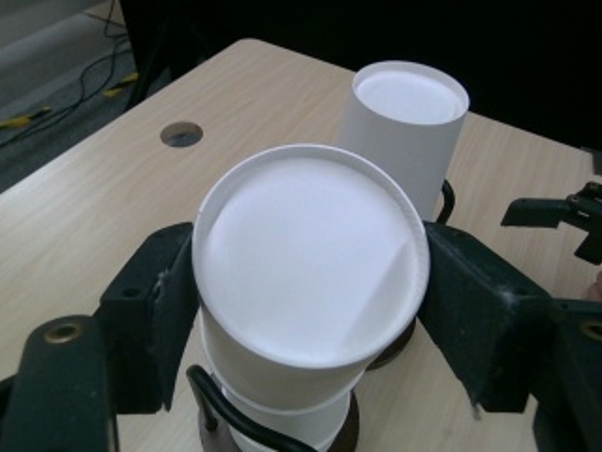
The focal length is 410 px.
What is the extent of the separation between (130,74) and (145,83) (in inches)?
16.77

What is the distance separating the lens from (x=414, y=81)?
19.9 centimetres

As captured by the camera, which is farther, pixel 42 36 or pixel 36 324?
pixel 42 36

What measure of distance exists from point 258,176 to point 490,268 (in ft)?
0.172

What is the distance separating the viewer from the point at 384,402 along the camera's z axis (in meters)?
0.295

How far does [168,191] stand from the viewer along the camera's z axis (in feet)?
1.332

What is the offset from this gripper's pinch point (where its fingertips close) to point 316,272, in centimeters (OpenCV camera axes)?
(0.3, 0.2, -2.4)

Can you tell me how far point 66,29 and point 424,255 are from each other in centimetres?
236.9

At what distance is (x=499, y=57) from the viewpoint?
0.778 metres

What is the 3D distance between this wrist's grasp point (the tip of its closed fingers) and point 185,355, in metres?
0.223

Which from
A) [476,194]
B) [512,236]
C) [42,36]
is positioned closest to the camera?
[512,236]

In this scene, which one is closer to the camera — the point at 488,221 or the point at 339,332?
the point at 339,332

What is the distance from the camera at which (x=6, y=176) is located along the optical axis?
50.36 inches

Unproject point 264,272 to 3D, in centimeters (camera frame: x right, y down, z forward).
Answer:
(-0.8, 1.0, 8.9)

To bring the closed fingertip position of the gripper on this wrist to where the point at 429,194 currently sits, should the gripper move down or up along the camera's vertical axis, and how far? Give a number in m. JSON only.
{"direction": "up", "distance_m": 0.023}

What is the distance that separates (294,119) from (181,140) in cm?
13.9

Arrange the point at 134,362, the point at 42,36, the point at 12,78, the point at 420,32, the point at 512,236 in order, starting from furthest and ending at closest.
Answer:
the point at 42,36, the point at 12,78, the point at 420,32, the point at 512,236, the point at 134,362

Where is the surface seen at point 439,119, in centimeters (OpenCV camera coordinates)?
(5.9, -4.6, 18.0)

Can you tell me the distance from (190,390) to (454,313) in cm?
24.8

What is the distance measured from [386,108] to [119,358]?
0.498 ft

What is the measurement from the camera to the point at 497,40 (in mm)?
763

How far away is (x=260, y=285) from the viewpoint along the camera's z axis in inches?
3.44

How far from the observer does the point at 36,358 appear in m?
0.057

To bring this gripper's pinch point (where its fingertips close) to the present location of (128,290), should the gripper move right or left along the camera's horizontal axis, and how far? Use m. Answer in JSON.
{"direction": "left", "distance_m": 0.030}

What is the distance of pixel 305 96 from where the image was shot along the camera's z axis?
53.7 centimetres

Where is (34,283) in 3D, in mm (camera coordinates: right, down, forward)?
(-226, 49, 327)

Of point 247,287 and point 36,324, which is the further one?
point 36,324
